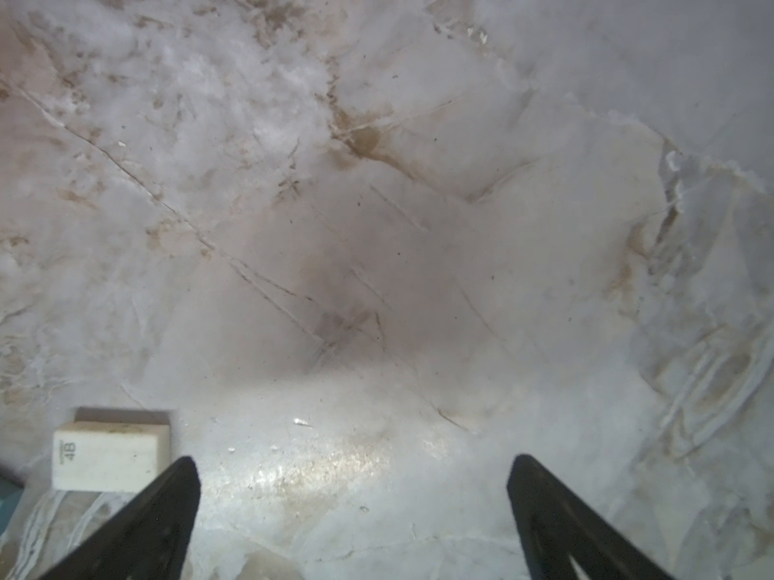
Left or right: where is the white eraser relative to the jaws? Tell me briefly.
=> Left, as far as I can tell.
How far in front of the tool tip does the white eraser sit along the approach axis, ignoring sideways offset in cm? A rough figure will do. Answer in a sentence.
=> That'd be 3 centimetres.
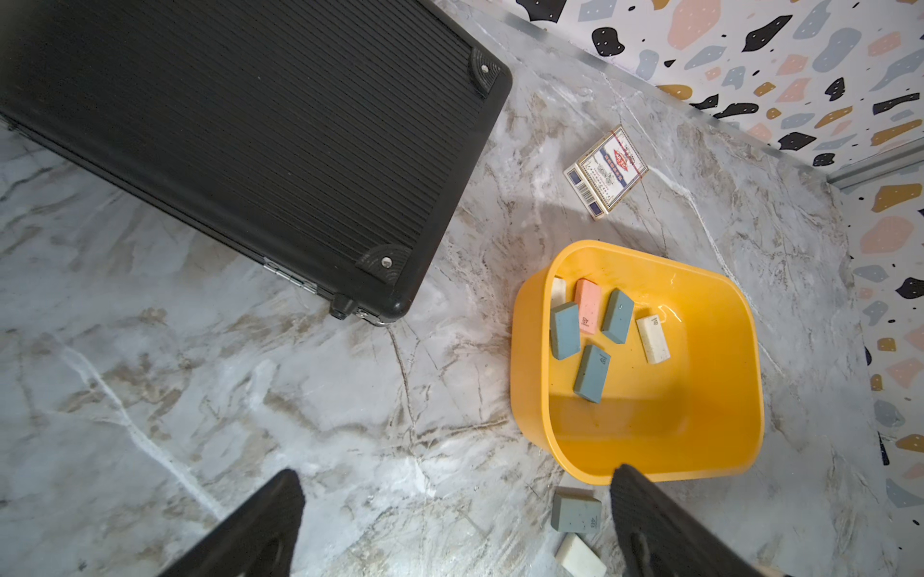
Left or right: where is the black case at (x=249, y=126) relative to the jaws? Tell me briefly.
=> Left, as far as I can tell.
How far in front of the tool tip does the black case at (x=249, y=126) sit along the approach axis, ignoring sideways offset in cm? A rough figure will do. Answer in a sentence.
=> That'd be 14 centimetres.
